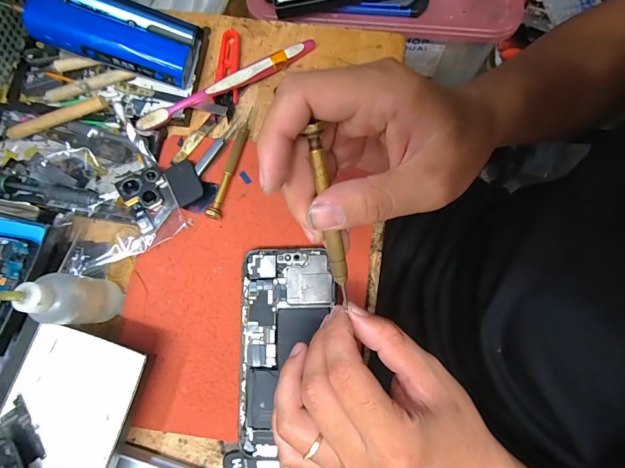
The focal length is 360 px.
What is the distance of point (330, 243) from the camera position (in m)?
0.194

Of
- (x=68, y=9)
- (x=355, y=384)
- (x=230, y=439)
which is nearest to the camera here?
(x=355, y=384)

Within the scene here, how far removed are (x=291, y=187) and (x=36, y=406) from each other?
260 mm

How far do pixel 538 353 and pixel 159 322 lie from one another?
317 mm

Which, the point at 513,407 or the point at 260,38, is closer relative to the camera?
the point at 513,407

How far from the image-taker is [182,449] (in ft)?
0.927

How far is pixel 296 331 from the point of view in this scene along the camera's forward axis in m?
0.291

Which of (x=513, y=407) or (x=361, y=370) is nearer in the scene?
(x=361, y=370)

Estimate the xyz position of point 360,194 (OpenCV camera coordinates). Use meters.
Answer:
(0.023, -0.018, 0.168)

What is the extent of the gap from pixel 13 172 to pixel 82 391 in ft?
0.705

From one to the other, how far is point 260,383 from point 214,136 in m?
0.227

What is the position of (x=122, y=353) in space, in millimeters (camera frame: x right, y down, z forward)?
(-137, 87, 260)

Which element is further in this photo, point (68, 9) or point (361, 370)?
point (68, 9)

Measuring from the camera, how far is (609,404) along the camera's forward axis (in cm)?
24.8

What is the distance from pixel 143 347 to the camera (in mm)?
297

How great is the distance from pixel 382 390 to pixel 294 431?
0.059 metres

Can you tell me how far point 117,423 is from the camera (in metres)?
0.260

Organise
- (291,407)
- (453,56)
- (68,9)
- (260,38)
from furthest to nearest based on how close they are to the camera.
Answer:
1. (453,56)
2. (260,38)
3. (68,9)
4. (291,407)

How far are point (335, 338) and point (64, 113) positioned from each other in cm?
32.1

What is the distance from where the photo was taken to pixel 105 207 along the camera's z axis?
0.320 metres

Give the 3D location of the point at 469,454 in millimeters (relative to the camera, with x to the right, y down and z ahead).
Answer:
(87, 122, 199)

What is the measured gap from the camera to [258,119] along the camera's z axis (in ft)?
1.144

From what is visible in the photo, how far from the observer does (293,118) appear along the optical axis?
5.95 inches
